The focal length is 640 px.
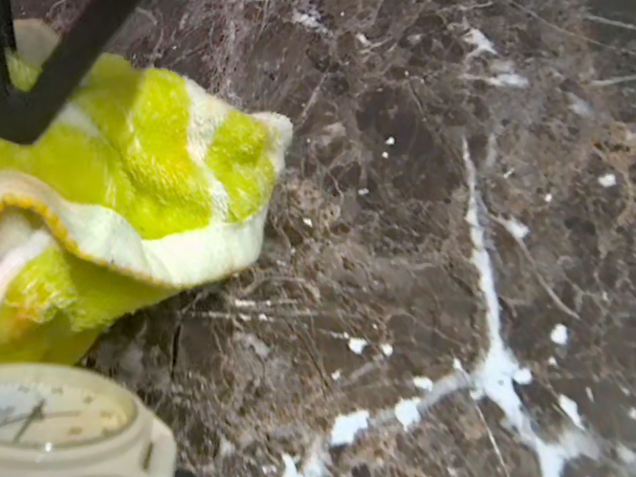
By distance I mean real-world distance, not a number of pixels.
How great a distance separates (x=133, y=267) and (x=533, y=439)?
136mm

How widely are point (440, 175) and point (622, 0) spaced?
0.423ft

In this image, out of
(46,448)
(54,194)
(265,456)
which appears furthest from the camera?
(265,456)

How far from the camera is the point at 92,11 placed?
13.1 cm

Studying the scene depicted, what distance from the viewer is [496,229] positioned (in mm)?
276

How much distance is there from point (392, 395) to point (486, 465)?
0.033m

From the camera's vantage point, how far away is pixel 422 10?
0.354m

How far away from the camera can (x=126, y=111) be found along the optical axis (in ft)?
0.627

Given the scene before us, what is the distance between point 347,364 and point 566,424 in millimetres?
68

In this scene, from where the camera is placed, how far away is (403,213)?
286 millimetres

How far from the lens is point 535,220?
0.277 m

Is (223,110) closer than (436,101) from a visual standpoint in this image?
Yes

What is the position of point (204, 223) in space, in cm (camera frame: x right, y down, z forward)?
(-3.7, -0.5, 20.5)

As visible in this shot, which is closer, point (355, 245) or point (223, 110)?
point (223, 110)

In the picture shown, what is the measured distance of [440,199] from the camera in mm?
288

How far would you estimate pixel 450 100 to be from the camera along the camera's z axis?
0.317m

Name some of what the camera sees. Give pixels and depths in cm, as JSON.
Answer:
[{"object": "beige watch", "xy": [25, 461], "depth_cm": 8.0}]

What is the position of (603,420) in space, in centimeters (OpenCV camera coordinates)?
(8.3, 5.0, 23.5)
